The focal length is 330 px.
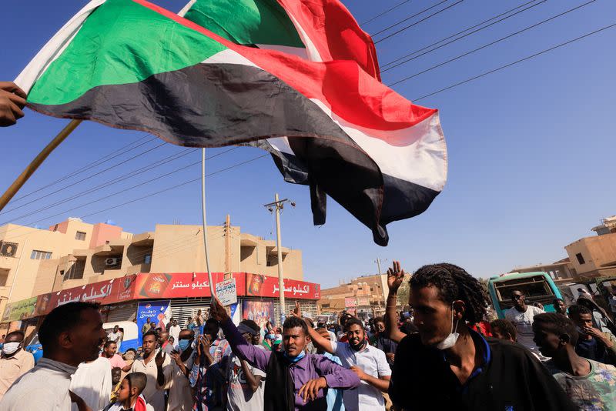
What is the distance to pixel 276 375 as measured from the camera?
3.27 m

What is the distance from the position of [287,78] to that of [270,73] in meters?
0.18

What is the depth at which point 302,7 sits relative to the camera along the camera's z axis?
13.4 feet

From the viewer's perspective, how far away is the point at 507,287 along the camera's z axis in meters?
10.9

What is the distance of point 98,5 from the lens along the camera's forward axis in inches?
123

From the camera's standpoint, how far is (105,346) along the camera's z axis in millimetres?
6984

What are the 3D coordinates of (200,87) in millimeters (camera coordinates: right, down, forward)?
(-923, -1016, 2793)

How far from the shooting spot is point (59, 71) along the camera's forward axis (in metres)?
2.73

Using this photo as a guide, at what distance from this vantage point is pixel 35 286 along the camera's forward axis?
117 ft

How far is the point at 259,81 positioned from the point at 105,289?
27.3 metres

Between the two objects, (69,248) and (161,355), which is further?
(69,248)

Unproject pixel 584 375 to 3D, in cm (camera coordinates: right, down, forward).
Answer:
(195, 120, 229)

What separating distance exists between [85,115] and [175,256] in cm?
2735

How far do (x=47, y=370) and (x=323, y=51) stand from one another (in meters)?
4.12

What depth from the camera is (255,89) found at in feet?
9.33

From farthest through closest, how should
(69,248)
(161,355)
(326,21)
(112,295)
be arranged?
1. (69,248)
2. (112,295)
3. (161,355)
4. (326,21)

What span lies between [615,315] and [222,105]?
11.8 metres

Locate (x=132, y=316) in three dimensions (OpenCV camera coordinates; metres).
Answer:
(-12.57, 7.95, 23.22)

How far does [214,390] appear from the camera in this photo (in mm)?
4750

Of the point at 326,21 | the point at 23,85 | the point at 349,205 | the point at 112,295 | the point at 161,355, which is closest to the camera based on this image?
the point at 23,85

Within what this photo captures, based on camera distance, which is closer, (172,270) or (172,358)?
(172,358)

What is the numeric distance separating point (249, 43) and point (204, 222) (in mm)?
2326

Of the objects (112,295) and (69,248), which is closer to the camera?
(112,295)
